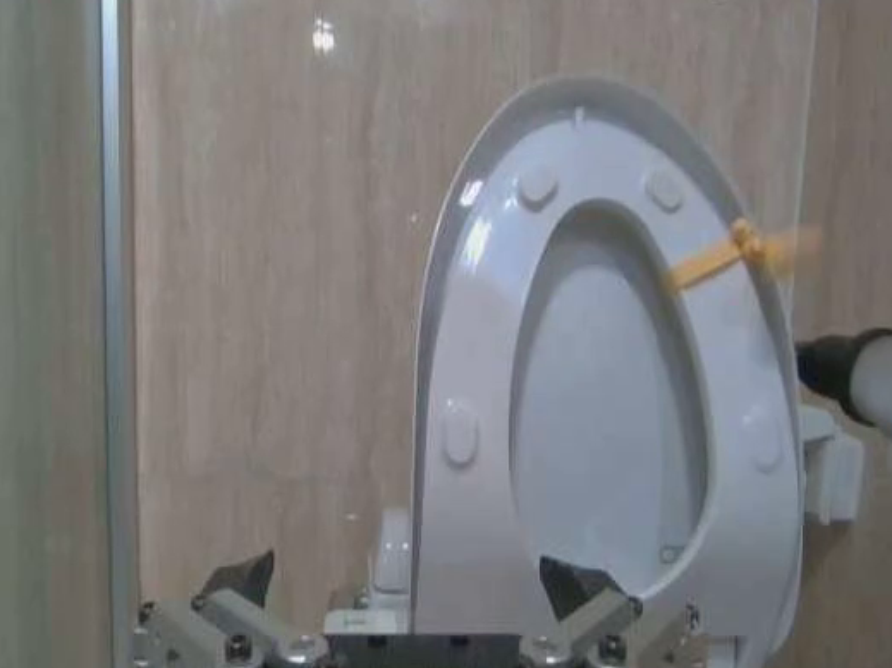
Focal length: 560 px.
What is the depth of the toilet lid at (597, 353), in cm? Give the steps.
Actual size: about 35.6 cm
Edges: (418, 353), (791, 353)
Size in pixels = 791 - 418 = 373 px
Distance = focal length * actual size / size in pixels = 560 * 35.6 / 373 = 53.4 cm
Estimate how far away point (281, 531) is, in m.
0.861
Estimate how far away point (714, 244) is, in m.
0.536
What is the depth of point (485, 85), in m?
0.829
